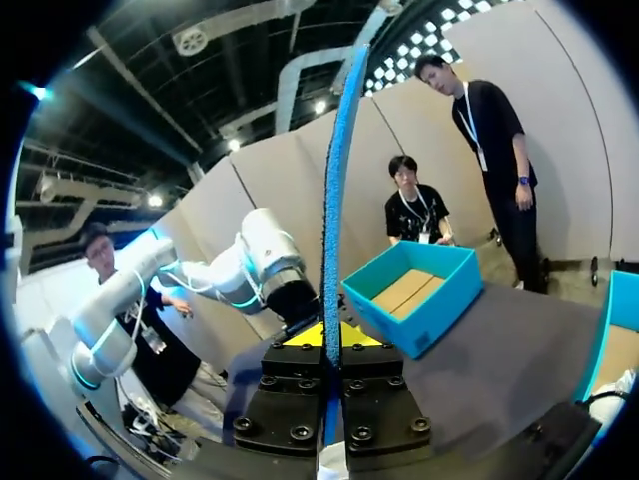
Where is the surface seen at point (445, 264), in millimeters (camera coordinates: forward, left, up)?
(618, -366, -60)

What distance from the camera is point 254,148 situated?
1529 millimetres

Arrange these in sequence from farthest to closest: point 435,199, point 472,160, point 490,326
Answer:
point 472,160, point 435,199, point 490,326

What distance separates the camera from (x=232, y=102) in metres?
3.936

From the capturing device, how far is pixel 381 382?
0.216 feet

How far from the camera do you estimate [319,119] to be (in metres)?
1.690

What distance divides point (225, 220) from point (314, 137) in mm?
1076

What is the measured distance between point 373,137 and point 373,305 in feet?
5.550

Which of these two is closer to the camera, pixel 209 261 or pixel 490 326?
pixel 490 326

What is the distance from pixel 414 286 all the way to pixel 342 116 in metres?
0.736

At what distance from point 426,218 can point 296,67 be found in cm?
473.6

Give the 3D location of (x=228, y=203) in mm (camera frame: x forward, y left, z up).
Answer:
(1539, 862, 346)

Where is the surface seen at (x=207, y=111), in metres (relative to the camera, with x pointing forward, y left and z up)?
(3.718, 3.140, 3.331)

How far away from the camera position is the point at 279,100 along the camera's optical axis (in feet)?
14.723

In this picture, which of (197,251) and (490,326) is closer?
(490,326)

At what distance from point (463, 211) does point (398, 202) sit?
35.69 inches

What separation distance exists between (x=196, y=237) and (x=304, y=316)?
72.80 inches

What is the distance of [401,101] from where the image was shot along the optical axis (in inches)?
62.25

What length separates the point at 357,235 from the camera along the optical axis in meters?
1.969

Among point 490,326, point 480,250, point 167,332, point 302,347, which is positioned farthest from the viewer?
point 480,250

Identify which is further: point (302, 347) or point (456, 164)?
point (456, 164)

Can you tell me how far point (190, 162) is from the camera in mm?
4589

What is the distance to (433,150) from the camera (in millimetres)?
1703
